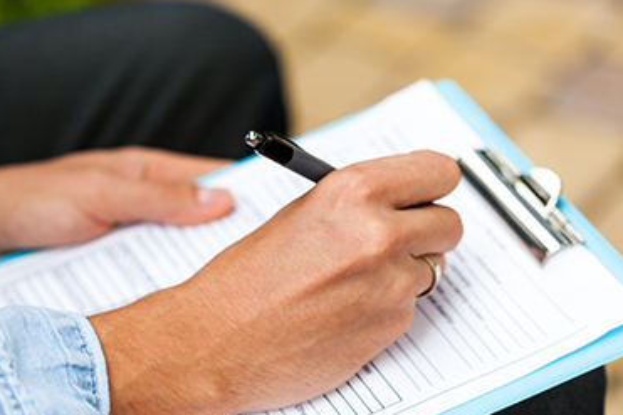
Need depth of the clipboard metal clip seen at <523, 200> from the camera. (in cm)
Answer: 49.8 centimeters
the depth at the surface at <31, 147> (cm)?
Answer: 64.1 centimeters
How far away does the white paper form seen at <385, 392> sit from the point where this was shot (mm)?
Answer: 469 millimeters
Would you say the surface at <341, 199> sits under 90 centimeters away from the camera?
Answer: Yes
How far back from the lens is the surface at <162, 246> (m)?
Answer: 0.536 meters
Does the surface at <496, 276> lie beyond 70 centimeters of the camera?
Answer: No
